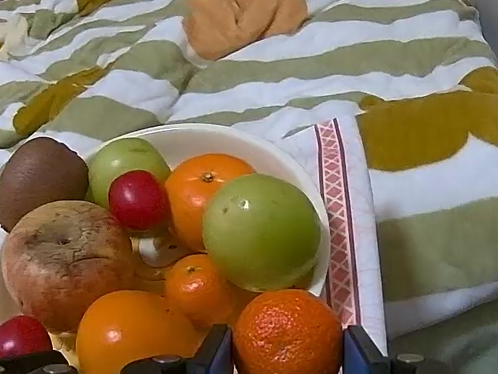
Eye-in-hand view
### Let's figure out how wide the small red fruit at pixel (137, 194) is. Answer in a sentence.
The estimated width of the small red fruit at pixel (137, 194) is 31 mm.

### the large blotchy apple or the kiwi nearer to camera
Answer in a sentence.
Comparing how far the large blotchy apple and the kiwi are from the camera, the nearer is the large blotchy apple.

